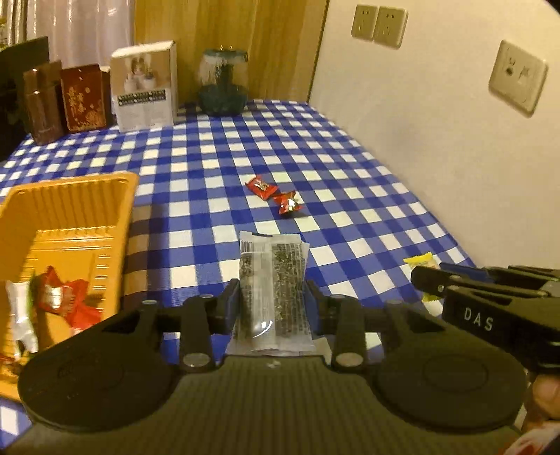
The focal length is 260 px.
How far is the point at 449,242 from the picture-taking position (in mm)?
356

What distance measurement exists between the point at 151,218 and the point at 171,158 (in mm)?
157

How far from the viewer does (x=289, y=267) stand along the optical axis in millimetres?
158

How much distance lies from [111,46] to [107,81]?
969 millimetres

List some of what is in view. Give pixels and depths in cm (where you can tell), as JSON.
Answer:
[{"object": "clear seaweed packet", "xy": [271, 290]}, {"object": "orange tray", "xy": [66, 213], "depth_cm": 27.1}]

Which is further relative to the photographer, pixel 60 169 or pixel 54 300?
pixel 60 169

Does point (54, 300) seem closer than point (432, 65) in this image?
Yes

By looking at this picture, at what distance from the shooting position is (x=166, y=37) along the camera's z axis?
48.7cm

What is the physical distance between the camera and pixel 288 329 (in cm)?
13.4

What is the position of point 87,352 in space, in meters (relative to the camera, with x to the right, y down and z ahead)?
(-0.052, 0.036, 0.052)

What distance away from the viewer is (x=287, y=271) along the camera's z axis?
156 mm

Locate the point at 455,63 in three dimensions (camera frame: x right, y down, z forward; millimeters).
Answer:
(300, -258, 289)

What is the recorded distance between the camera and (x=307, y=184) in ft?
1.38

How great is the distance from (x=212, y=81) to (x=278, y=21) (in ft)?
0.87

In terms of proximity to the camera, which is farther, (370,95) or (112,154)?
(370,95)

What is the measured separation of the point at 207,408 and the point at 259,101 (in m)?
0.76

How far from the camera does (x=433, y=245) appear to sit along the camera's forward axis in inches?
13.71

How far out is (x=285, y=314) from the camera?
13.9 cm
